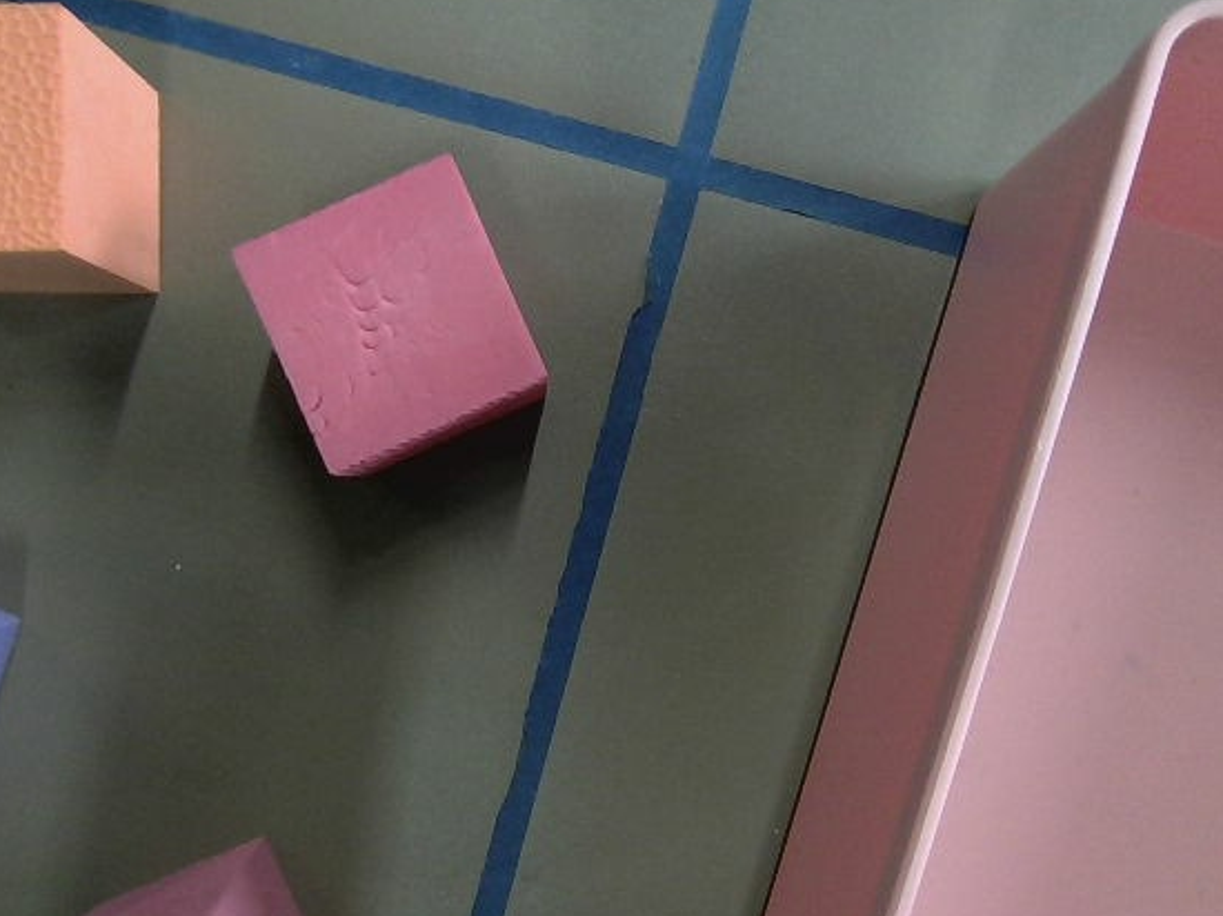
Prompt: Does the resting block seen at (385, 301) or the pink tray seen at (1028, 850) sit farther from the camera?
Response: The pink tray.

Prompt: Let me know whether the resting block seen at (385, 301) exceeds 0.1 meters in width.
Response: No.

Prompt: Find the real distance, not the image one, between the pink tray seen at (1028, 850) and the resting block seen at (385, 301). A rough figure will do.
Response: 10 inches.

